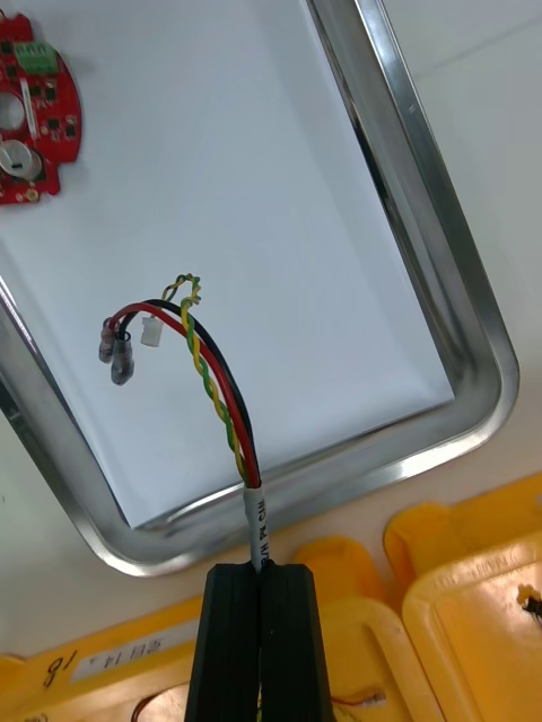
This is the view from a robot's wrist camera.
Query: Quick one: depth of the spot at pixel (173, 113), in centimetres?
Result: about 23.1 centimetres
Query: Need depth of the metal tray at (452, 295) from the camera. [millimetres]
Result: about 235 millimetres
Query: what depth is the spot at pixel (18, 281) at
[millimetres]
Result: about 252 millimetres
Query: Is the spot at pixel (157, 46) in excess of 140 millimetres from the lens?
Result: yep
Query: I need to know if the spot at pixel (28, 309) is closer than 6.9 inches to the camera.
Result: nope
